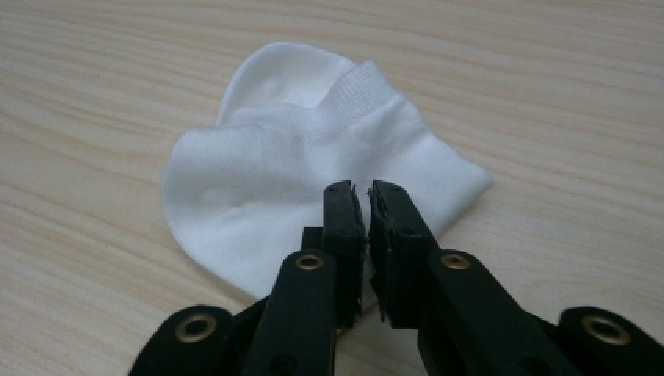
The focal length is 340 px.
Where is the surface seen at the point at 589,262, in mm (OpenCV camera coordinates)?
(88, 26, 115)

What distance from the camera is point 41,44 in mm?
181

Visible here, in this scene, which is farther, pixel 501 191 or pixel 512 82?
pixel 512 82

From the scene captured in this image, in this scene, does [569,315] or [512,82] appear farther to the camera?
[512,82]

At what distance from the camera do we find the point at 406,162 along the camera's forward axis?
111 millimetres

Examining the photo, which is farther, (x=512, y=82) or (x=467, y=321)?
(x=512, y=82)

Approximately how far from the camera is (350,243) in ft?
0.242

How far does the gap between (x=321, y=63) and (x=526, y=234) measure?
10.3 cm

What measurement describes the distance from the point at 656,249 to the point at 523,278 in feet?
0.158

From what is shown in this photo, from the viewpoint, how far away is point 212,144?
0.095m

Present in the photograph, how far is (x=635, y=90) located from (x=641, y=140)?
0.092ft

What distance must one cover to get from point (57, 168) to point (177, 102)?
0.057 metres

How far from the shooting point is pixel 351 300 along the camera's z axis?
0.252ft

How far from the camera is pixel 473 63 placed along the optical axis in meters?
0.161

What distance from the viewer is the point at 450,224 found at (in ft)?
0.354

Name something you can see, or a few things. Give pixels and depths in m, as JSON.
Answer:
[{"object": "table", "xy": [550, 94], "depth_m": 0.150}]

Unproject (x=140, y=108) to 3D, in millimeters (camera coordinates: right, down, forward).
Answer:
(-89, -37, 157)

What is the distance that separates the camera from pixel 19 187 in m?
0.140
